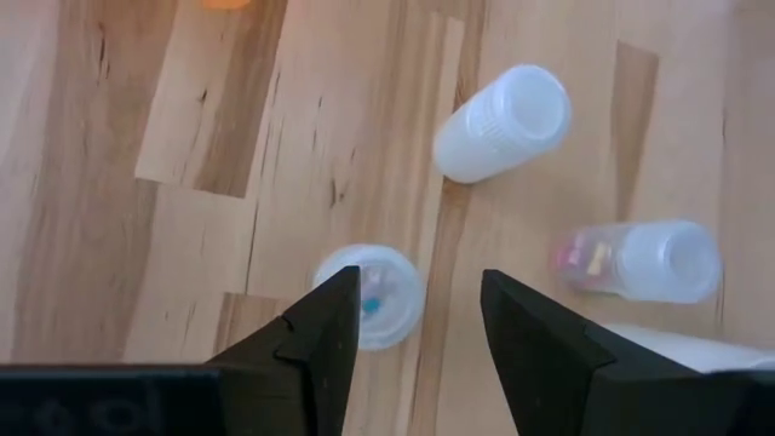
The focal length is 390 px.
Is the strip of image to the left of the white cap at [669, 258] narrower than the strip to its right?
no

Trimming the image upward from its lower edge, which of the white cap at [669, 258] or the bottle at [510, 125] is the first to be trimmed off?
the white cap

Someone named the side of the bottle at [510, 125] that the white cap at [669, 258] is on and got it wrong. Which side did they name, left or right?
left

